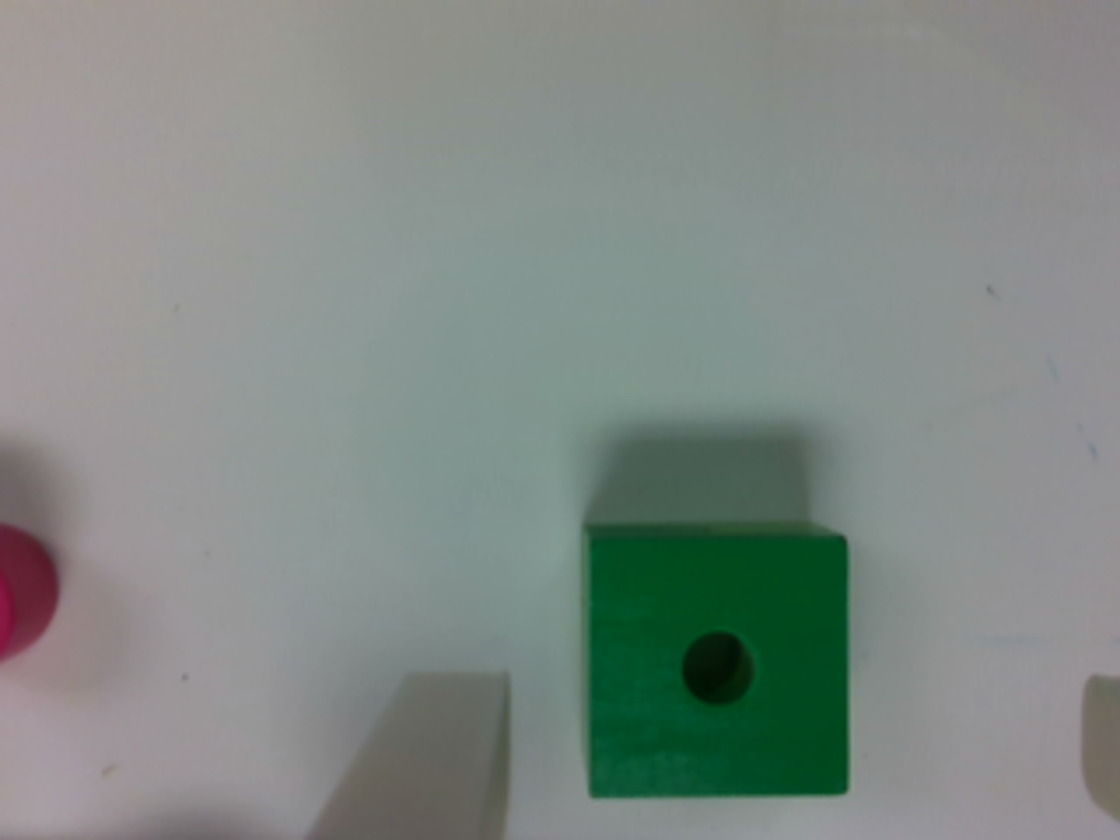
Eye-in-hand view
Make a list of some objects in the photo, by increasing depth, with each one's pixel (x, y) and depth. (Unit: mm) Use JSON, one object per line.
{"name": "pink cylinder", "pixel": [29, 582], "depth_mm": 256}
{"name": "green wooden cube", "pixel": [719, 652], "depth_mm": 270}

